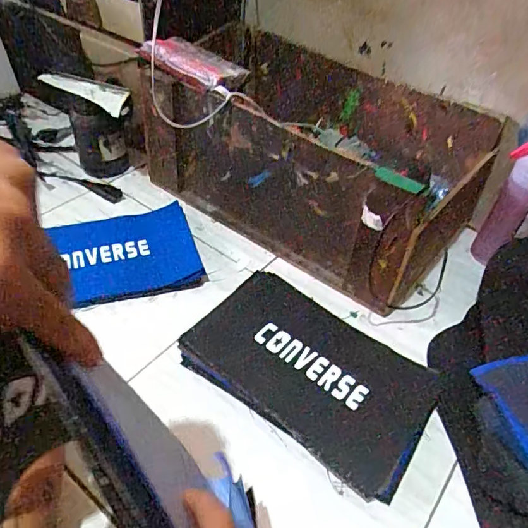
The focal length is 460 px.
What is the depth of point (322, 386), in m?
0.621
